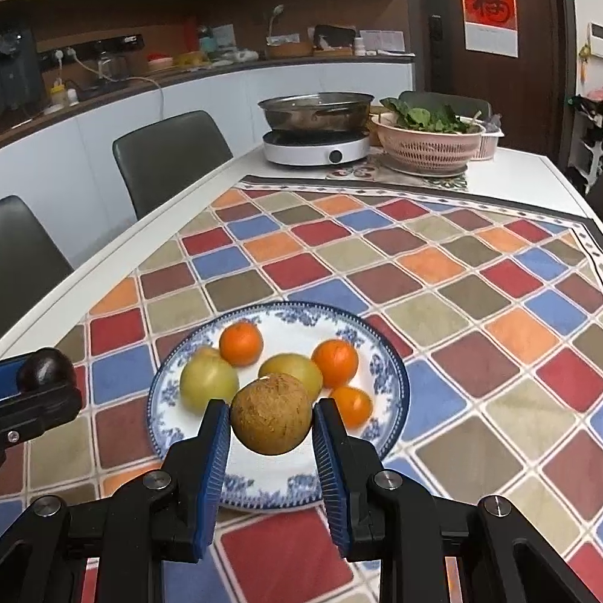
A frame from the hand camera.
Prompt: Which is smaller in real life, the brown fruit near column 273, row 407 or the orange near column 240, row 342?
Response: the brown fruit

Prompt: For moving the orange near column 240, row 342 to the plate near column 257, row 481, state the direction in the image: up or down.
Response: down

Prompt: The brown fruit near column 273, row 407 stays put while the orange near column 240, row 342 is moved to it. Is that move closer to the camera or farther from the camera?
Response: closer

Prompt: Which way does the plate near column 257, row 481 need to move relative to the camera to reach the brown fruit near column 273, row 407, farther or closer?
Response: closer

